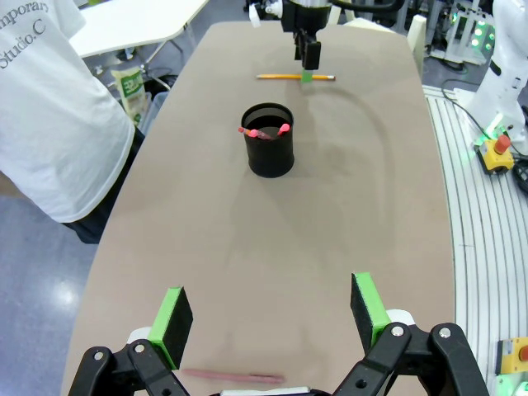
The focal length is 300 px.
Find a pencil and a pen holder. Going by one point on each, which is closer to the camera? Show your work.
Pencil: at (294, 77), depth ≈ 64.7 cm
Pen holder: at (269, 151), depth ≈ 45.6 cm
Comparison: 45.6 < 64.7
Closer to the camera: pen holder
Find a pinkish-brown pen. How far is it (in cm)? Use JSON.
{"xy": [233, 378], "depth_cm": 36.3}
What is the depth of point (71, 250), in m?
1.51
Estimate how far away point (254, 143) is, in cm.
44.1
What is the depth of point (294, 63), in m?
0.68
